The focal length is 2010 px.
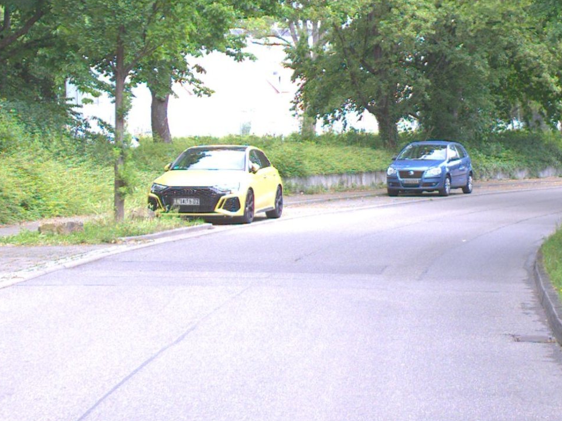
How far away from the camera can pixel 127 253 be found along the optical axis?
1049 inches

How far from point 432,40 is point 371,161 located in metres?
5.07

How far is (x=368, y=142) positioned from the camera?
225 feet

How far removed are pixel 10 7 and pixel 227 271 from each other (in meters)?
26.6

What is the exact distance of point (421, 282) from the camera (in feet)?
74.4

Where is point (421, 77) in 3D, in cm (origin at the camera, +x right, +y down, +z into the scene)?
(427, -404, 6119)

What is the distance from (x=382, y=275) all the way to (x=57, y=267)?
3925 mm

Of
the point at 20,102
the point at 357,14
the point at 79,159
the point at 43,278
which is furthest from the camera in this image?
the point at 357,14

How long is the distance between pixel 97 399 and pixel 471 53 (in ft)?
165

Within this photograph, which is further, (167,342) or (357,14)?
(357,14)

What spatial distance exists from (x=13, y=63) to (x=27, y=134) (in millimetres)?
7963

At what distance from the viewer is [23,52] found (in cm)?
5084

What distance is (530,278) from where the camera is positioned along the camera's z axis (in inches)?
921

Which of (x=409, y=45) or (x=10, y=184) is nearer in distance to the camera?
(x=10, y=184)

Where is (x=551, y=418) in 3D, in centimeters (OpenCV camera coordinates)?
(155, 119, 1157)

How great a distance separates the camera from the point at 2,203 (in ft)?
113

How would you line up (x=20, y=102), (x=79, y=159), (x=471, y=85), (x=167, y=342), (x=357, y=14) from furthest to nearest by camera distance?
(x=471, y=85), (x=357, y=14), (x=20, y=102), (x=79, y=159), (x=167, y=342)

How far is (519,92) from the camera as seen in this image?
248ft

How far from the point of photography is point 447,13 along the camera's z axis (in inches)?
2281

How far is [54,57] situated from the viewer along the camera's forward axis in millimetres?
46755

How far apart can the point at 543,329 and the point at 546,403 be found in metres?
5.17

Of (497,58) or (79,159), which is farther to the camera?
(497,58)

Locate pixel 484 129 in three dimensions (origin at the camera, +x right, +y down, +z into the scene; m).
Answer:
(6.63, -2.64, 65.19)
